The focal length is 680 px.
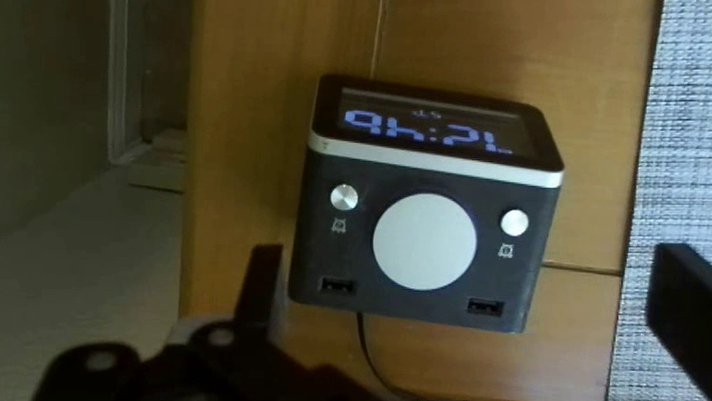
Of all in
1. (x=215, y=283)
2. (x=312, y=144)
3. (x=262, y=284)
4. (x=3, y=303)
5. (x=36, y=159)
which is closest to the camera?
(x=262, y=284)

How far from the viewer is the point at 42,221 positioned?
0.686 metres

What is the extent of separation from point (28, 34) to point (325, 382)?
25.50 inches

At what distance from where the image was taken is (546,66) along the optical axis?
0.999 ft

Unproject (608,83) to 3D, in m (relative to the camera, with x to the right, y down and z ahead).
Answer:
(0.114, -0.053, 0.307)

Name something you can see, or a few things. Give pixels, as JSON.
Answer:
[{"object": "thin black cord", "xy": [364, 348]}]

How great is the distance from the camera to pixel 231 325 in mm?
119

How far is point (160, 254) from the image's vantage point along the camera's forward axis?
25.33 inches

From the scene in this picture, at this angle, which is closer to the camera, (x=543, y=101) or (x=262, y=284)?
(x=262, y=284)

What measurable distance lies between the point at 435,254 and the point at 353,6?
0.117 meters

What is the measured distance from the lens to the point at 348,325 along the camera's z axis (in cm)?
34.6

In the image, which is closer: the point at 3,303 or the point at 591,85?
the point at 591,85

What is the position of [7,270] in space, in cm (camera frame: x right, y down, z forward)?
(-30.2, 6.1, 58.4)

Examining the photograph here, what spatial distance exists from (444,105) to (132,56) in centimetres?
68.6

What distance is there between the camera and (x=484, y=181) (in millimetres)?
252

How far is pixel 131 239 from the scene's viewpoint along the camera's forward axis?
2.188 ft

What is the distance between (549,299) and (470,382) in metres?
0.060

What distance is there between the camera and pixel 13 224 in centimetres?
65.3
